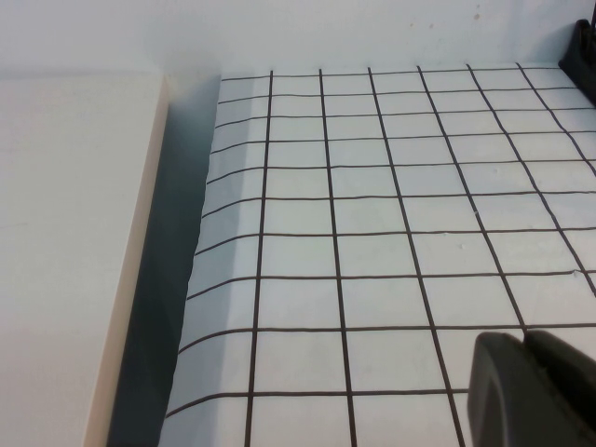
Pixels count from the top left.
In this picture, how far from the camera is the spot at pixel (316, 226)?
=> 16.6 in
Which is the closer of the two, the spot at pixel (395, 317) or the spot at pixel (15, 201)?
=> the spot at pixel (395, 317)
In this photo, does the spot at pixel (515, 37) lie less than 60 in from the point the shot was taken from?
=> yes
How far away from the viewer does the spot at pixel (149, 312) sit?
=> 20.2 in
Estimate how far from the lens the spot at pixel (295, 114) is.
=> 21.5 in
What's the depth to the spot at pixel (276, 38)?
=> 22.9 in
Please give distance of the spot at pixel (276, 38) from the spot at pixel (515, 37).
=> 10.1 in
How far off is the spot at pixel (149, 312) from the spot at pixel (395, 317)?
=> 9.9 in
